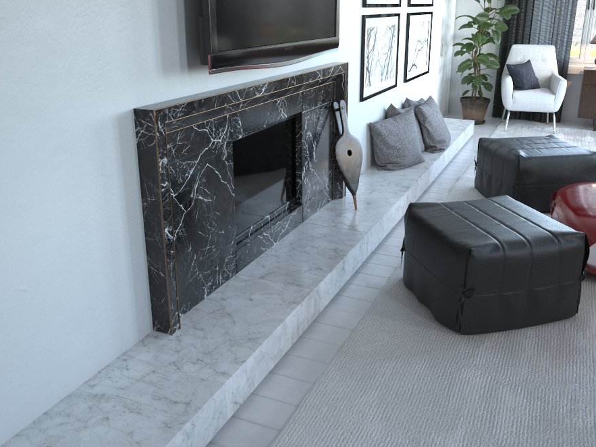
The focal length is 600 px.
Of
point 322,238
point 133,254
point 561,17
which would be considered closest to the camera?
point 133,254

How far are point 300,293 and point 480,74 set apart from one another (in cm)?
471

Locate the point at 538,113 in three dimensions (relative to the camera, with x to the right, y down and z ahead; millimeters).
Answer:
(2612, -1199, 6383)

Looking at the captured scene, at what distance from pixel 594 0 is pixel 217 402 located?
5953mm

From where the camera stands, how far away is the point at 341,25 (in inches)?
129

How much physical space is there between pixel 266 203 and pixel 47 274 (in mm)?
1278

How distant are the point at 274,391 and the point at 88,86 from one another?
1.12 meters

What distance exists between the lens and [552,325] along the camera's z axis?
94.0 inches

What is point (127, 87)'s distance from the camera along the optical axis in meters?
1.79

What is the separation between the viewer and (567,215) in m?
2.81

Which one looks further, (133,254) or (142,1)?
(133,254)

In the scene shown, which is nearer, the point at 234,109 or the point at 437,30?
the point at 234,109

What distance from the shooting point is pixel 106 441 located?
158cm

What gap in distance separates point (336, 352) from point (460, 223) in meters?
0.74

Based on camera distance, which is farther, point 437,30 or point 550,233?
point 437,30

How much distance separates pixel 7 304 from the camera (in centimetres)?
152

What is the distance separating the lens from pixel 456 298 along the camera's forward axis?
2290 mm

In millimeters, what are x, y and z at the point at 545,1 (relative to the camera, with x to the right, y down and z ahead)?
(2566, -2296, 6031)

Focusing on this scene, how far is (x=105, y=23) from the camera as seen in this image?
166 cm

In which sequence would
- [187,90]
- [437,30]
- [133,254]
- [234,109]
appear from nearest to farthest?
[133,254] < [187,90] < [234,109] < [437,30]

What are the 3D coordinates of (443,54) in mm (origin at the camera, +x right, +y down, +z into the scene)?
(1571, -1822, 6331)

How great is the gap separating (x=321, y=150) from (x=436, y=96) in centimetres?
302

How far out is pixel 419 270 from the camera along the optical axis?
2.53 m
